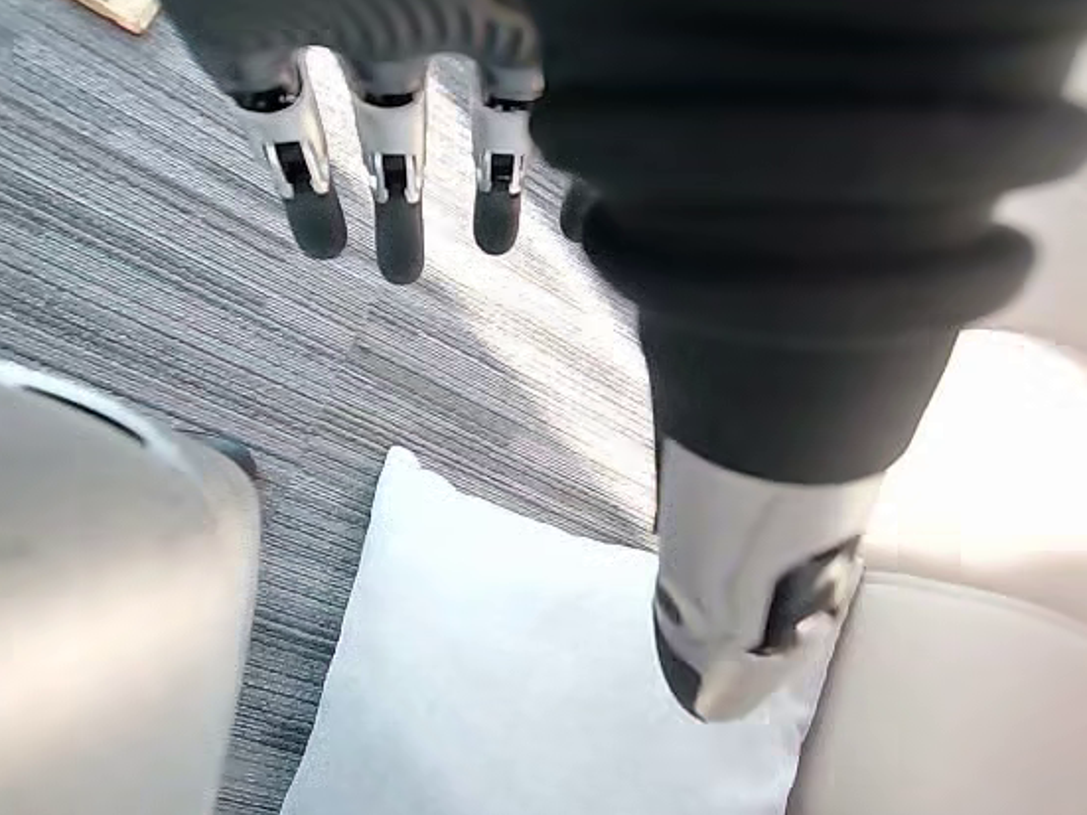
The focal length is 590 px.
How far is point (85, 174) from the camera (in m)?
0.491
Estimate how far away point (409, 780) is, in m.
0.404
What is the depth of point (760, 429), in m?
0.061
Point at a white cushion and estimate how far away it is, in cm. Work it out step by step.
Pixel: (502, 713)
Opposite edges: (339, 650), (790, 786)
Apparent size = sqrt((790 - 339)^2 + (786 - 650)^2) = 471 px
Physical size ≈ 32.8 cm
Distance = focal length * physical size / apparent size = 590 * 32.8 / 471 = 41.1 cm
